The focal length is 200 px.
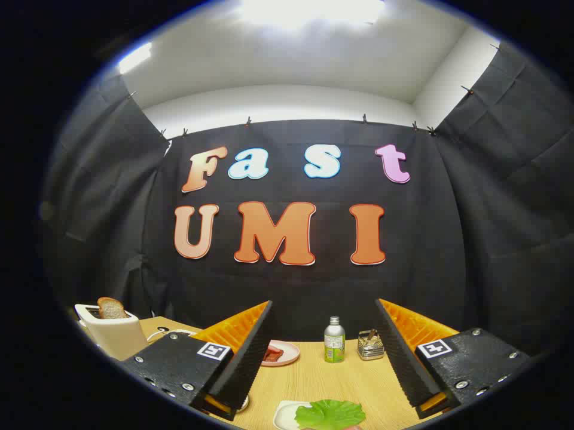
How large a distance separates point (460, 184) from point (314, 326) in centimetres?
113.5

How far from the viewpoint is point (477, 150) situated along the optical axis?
0.630 m

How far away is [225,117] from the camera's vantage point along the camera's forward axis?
162.0 centimetres

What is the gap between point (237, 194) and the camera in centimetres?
103.5

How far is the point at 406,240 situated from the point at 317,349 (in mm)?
679

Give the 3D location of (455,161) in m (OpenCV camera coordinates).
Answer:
(0.967, -0.390, 0.797)

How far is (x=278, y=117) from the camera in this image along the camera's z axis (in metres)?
1.538

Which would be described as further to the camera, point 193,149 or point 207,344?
point 193,149

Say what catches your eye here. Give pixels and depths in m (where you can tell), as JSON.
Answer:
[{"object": "small bottle", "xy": [333, 340], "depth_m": 0.430}, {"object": "worktop", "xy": [320, 376]}, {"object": "pink plate", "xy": [281, 353], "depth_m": 0.511}, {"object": "white toaster", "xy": [112, 332]}, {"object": "white plate", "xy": [282, 414]}, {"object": "wire holder", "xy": [370, 345]}]

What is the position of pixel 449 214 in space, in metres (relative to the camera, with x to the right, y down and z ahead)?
(0.829, -0.016, 0.757)

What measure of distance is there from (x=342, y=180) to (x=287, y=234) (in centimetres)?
41.7

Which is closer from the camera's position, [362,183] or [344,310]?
[344,310]

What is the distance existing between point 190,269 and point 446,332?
3.640ft

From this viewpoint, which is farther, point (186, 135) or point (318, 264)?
point (186, 135)

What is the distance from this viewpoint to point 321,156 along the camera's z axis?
1044 mm

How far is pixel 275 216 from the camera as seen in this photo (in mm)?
944

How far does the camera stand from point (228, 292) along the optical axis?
33.55 inches

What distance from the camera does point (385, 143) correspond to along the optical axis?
103.0 centimetres
